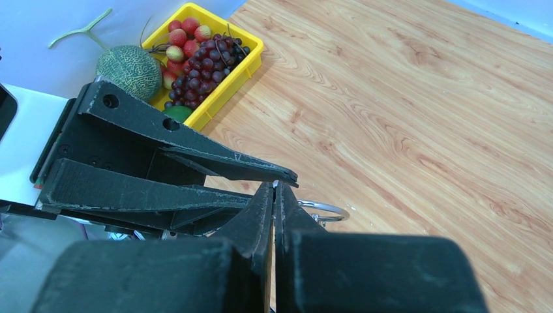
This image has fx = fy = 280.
1. Depth to pixel (218, 182), please.
52.6 centimetres
2. Depth to pixel (126, 72), please.
51.6 centimetres
3. Could you work out the distance between pixel (149, 96) and pixel (526, 280)?
70.9 centimetres
